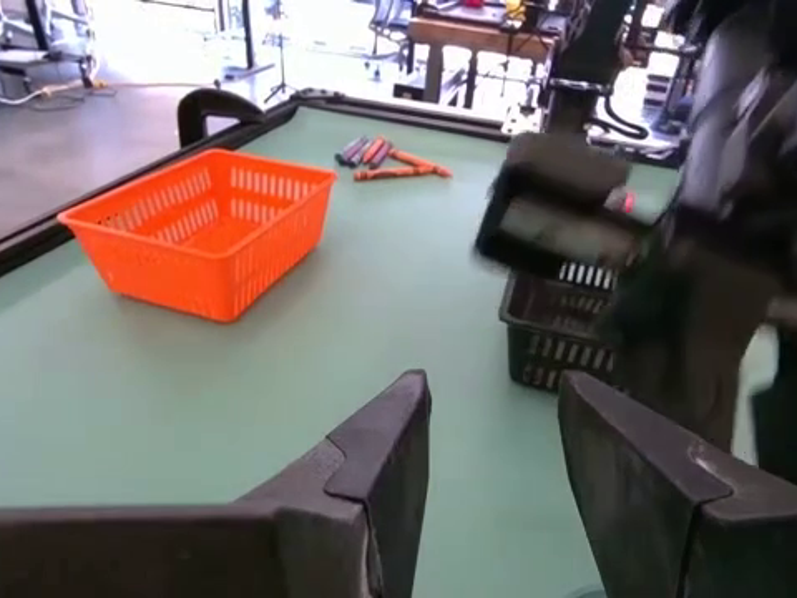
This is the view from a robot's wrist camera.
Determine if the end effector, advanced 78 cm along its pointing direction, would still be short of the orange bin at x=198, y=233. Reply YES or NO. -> NO
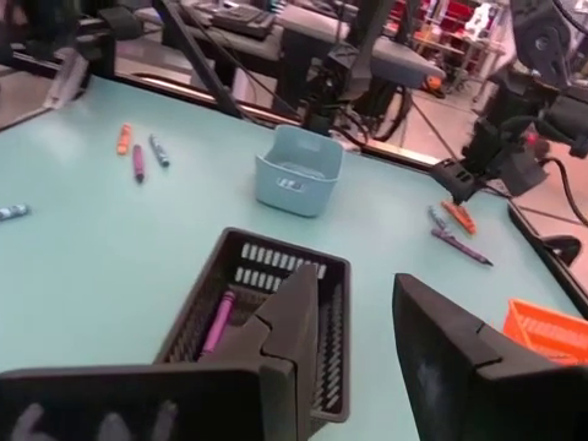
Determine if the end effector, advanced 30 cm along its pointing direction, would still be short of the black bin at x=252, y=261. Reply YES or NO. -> NO
